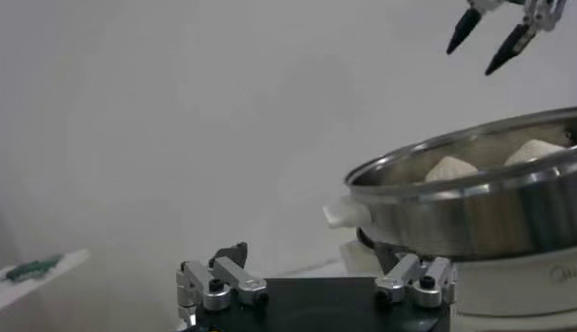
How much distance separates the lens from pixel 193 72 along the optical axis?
2.222 ft

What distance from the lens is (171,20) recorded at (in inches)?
26.31

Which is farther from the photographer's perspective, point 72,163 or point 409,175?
point 72,163

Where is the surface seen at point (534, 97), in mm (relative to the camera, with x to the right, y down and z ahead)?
(525, -146, 662)

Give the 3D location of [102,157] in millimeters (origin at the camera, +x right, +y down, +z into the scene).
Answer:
(-406, -19, 698)

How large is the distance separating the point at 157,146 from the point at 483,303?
64.3 centimetres

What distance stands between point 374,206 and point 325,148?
381 mm

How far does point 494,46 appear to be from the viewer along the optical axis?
656 mm

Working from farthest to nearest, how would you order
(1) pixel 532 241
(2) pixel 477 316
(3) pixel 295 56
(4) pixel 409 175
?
(3) pixel 295 56, (4) pixel 409 175, (2) pixel 477 316, (1) pixel 532 241

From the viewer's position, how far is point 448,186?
25.4 cm

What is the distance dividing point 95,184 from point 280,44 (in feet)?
1.66

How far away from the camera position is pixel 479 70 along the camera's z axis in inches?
26.06

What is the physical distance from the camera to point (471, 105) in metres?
0.67

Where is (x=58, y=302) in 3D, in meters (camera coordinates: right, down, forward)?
(-0.530, 0.314, 0.730)

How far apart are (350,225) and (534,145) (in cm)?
24.2

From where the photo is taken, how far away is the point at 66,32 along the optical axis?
0.67m

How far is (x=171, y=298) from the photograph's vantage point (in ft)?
2.39

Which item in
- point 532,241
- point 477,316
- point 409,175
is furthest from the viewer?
point 409,175

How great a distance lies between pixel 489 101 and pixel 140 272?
857 mm

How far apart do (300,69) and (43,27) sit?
0.54 metres

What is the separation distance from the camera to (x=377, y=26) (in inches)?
26.01

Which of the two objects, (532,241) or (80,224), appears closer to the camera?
(532,241)
